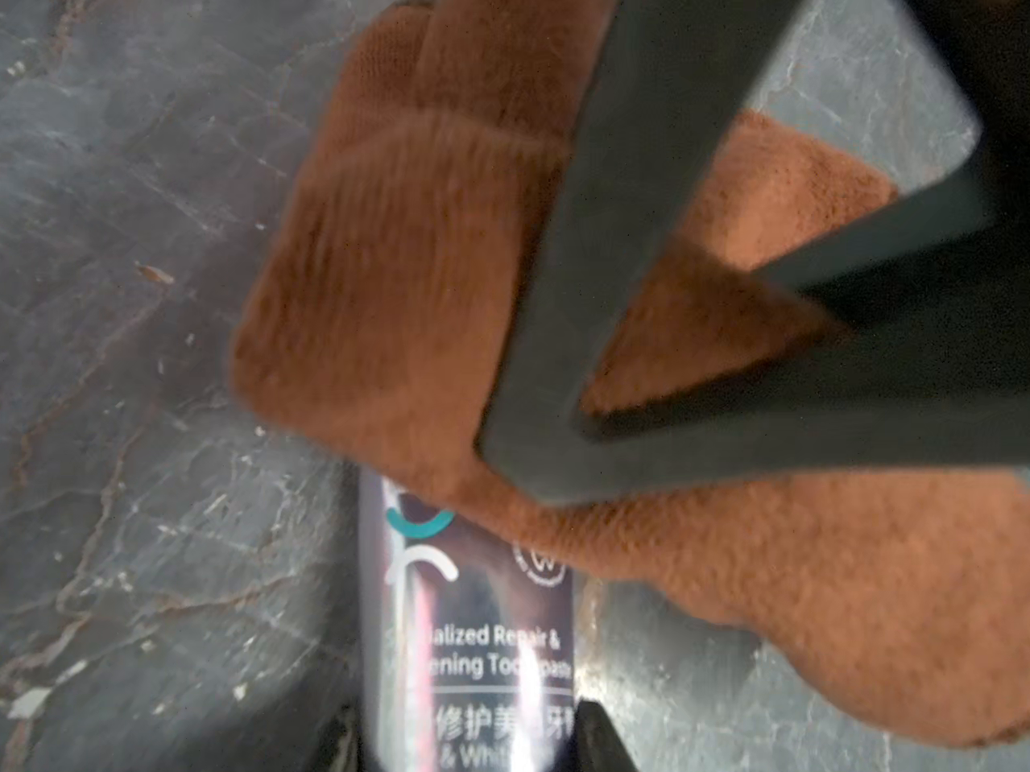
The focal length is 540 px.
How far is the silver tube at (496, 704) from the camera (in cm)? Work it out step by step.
Actual size ≈ 3.3 cm
Edges: (363, 703), (572, 705)
Size in pixels = √((572 − 363)² + (705 − 703)²) = 209 px
Distance from the camera = focal length × actual size / size in pixels = 540 × 3.3 / 209 = 8.5 cm
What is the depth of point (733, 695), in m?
0.122
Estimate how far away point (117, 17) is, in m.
0.126
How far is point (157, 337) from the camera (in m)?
0.108
